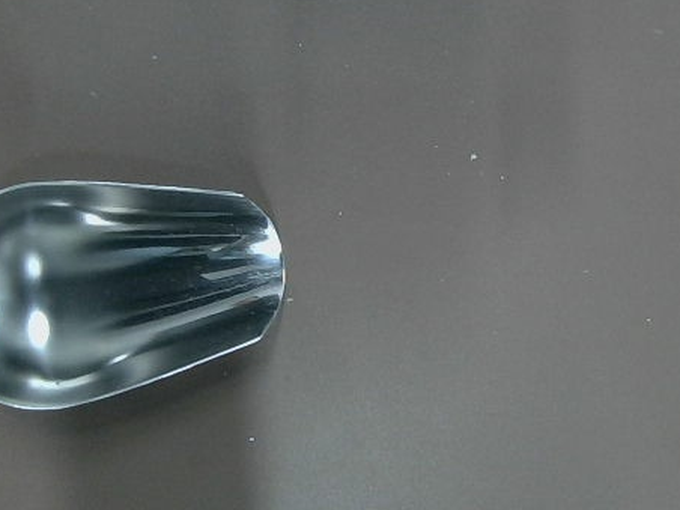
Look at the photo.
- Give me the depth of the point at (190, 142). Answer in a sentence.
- Seen from the camera, the point at (190, 142) lies at a depth of 0.34 m.
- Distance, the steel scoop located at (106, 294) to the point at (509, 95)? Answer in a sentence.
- From the steel scoop located at (106, 294) to the point at (509, 95) it is 0.21 m.
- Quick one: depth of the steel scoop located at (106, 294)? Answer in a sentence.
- Relative to the camera, the steel scoop located at (106, 294) sits at a depth of 0.33 m.
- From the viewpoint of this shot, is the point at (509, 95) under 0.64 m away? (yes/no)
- yes
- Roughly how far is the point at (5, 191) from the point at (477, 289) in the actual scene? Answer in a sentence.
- The distance separating the point at (5, 191) and the point at (477, 289) is roughly 0.22 m.
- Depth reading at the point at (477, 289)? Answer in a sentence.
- The camera's distance to the point at (477, 289) comes out to 0.34 m.
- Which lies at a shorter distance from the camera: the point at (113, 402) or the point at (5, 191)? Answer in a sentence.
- Between the point at (113, 402) and the point at (5, 191), the one more in the foreground is the point at (5, 191).
